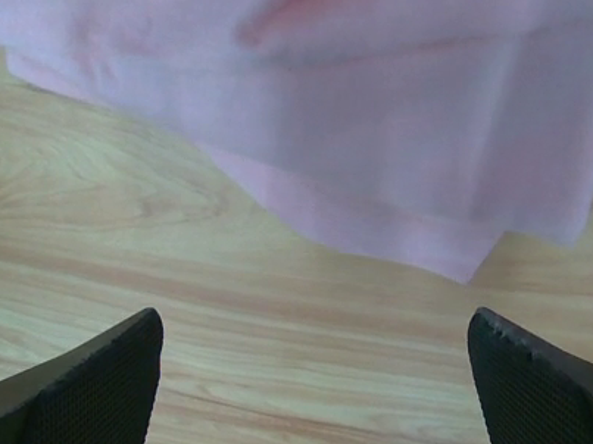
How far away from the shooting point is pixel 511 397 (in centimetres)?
11.6

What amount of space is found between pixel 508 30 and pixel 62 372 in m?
0.112

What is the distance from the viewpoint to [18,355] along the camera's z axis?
0.264m

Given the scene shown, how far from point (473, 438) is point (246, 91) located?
0.576 feet

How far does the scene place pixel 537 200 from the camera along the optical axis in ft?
0.510

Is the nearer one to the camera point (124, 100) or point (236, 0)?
point (236, 0)

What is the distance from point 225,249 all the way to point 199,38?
0.317 ft

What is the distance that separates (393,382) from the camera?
0.227 metres

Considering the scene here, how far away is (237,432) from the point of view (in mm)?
258

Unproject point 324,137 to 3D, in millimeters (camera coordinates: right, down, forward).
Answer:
(7, -21, 145)

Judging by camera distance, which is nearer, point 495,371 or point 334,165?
point 495,371

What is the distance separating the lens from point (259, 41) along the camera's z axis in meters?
0.126

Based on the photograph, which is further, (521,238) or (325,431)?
(325,431)

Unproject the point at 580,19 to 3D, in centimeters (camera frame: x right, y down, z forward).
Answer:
(6.4, -4.6, 12.7)

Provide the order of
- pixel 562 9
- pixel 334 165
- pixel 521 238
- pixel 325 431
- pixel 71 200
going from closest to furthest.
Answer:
pixel 562 9
pixel 334 165
pixel 521 238
pixel 71 200
pixel 325 431

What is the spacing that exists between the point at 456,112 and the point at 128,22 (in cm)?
8.7

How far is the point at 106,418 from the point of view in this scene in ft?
0.362

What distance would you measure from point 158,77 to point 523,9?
3.52 inches

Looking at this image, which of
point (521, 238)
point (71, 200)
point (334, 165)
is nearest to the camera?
point (334, 165)

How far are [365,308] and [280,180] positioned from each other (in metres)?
0.059

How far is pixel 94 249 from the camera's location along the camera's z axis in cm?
22.9

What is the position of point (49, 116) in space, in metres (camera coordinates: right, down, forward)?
(-0.088, -0.037, 0.208)

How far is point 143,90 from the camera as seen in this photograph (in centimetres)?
15.6
